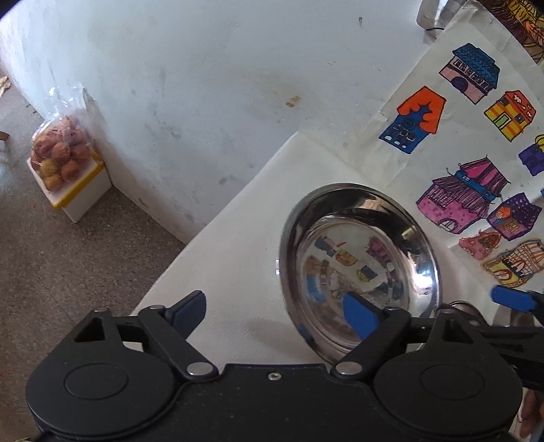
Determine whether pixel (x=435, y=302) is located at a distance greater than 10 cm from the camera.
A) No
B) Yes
B)

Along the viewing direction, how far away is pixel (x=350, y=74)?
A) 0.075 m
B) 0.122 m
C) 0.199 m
C)

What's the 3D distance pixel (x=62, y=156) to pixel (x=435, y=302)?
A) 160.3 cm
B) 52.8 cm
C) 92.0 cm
C)

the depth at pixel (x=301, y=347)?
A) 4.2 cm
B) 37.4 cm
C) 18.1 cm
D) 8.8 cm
C)

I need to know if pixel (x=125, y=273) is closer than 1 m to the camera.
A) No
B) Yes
B)

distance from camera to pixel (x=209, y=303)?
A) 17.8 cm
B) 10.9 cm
A)

